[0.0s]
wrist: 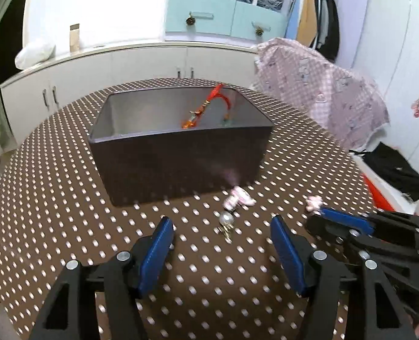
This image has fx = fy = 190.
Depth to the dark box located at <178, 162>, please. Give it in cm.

Its depth is about 13.6 centimetres.

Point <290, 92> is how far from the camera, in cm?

Somewhere near 82.8 centimetres.

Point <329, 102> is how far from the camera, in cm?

Estimated at 63.4 centimetres.

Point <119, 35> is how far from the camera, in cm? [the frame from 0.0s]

I'd say 93.2 centimetres.

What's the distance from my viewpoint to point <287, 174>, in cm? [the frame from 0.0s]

20.2 centimetres.

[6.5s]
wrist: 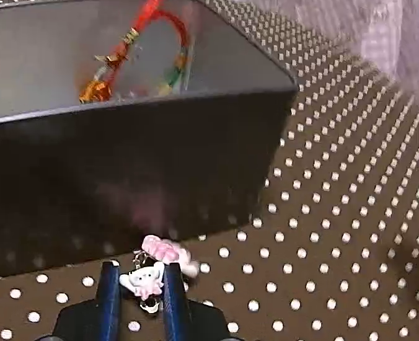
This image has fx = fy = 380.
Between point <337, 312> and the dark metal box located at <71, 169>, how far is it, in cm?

That's roughly 11.2 centimetres.

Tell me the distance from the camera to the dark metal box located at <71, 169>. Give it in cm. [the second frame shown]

Estimated at 10.0 centimetres.

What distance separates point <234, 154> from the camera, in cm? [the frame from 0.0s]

Roughly 14.7 centimetres.

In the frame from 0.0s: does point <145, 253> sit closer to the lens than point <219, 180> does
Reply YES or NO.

YES

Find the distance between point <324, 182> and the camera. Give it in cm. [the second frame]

Roughly 19.5 centimetres from the viewpoint.

